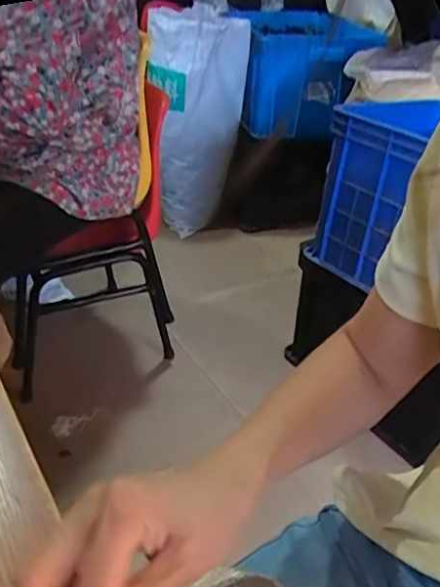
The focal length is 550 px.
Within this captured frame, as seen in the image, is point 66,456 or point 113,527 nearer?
point 113,527

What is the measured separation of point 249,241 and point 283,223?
145 millimetres

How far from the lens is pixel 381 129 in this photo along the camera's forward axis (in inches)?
37.87

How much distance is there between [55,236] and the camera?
0.980m

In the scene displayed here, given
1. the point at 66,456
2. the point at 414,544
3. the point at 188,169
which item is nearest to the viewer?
the point at 414,544

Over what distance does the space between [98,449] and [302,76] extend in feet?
4.265

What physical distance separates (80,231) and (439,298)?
2.698 ft

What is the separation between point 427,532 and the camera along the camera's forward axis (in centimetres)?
34.9

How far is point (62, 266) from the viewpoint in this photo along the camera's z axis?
1079 mm

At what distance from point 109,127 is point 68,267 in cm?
27.8

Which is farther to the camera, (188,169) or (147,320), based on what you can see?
(188,169)

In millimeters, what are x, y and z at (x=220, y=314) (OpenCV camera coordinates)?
(3, 59, 1566)

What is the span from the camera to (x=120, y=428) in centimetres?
118.6

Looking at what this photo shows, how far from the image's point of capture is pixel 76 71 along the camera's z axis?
0.938 m

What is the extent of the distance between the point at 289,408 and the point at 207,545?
0.401 ft

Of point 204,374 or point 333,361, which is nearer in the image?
point 333,361

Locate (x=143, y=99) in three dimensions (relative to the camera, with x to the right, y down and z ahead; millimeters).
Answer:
(-144, -367, 1066)

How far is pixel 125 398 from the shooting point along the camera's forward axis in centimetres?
121.6

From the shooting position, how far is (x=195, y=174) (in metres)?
1.809

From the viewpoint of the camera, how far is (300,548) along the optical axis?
41.8 cm

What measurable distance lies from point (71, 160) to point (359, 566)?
855 mm

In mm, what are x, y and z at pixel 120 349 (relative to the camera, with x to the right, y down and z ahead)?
(-221, 124, 1228)

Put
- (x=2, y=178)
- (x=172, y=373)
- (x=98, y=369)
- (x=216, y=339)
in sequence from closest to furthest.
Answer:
(x=2, y=178), (x=98, y=369), (x=172, y=373), (x=216, y=339)
